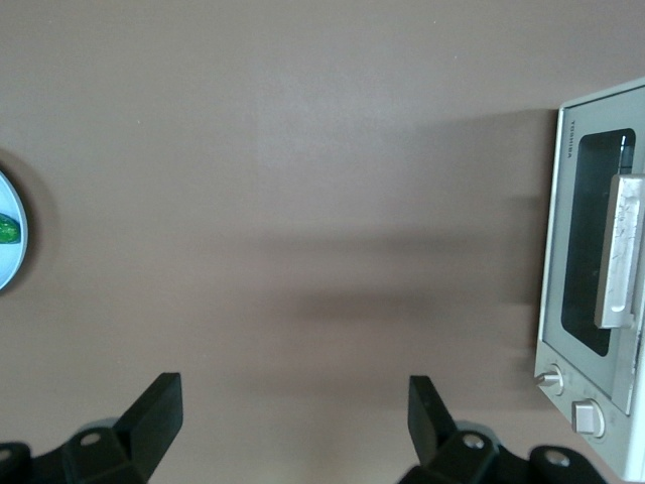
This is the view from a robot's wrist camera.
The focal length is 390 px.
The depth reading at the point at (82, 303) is 56 cm.
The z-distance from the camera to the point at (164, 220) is 53 cm.
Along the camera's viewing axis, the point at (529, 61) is 48 cm out.
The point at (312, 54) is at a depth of 49 cm.
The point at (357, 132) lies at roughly 50 cm from the camera.
